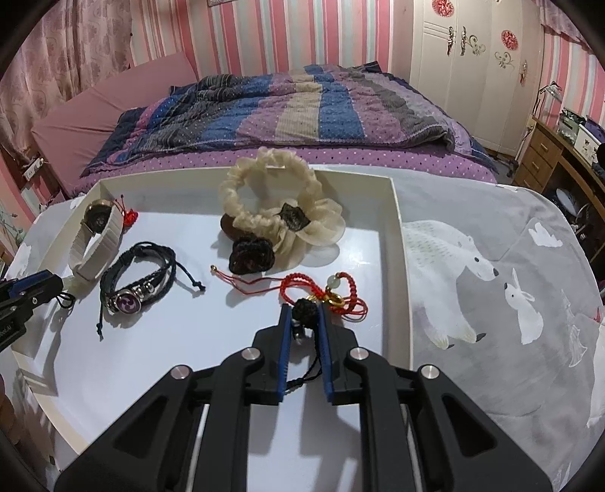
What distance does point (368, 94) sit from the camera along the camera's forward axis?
108.2 centimetres

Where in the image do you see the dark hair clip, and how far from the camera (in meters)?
[252, 256], 0.136 meters

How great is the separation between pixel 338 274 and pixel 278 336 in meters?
0.071

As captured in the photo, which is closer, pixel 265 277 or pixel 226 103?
pixel 265 277

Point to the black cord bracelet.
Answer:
[140, 280]

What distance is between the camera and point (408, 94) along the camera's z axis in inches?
44.97

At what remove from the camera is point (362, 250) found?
16.2 centimetres

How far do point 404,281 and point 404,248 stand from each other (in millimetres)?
20

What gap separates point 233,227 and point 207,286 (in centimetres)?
4.4

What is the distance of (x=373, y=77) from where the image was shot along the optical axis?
142.2 cm

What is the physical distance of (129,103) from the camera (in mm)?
1168

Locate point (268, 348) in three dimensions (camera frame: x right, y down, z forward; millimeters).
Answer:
(-13, 36, 79)

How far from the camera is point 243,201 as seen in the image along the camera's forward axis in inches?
6.35

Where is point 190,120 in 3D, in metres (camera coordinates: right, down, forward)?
(-0.598, -0.686, 1.001)

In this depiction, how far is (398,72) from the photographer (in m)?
1.653

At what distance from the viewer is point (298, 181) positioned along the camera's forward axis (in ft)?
0.514

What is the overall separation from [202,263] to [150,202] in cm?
11.2

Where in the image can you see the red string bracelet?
(325, 291)

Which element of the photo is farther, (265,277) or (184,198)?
(184,198)

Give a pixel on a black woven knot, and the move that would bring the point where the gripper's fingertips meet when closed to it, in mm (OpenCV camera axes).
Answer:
[305, 309], offset (0, -7, -16)

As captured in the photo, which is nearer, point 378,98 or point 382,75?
point 378,98
